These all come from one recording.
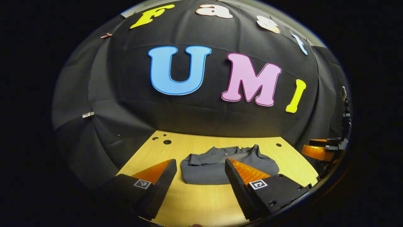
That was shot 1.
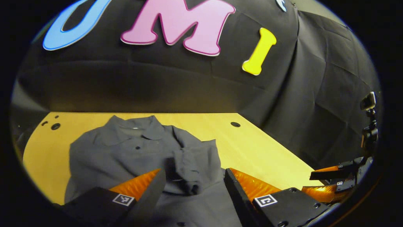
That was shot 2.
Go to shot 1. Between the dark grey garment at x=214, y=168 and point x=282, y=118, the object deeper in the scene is point x=282, y=118.
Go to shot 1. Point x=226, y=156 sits 20.1in from the camera.
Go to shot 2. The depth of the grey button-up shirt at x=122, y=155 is 10.7in.
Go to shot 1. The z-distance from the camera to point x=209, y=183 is 12.0in.
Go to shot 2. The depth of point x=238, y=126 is 23.5in.
